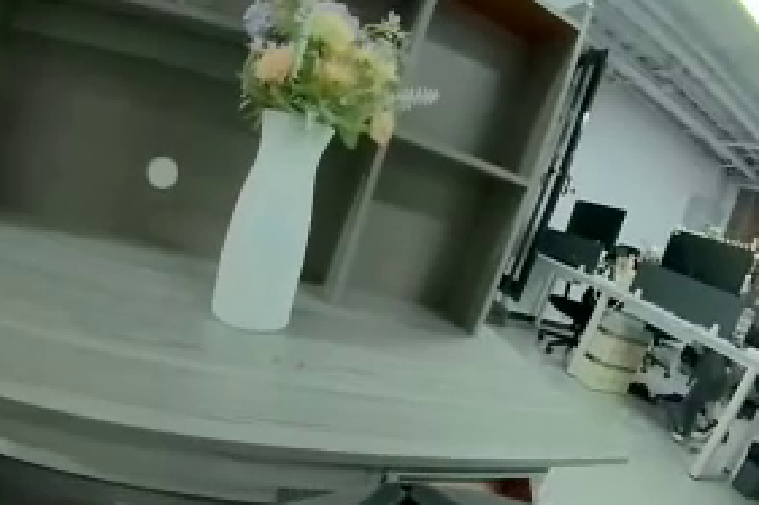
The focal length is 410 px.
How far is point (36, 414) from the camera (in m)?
0.20
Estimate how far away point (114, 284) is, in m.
0.41
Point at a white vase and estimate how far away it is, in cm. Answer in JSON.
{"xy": [257, 228], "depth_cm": 40.3}
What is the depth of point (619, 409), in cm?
249.3
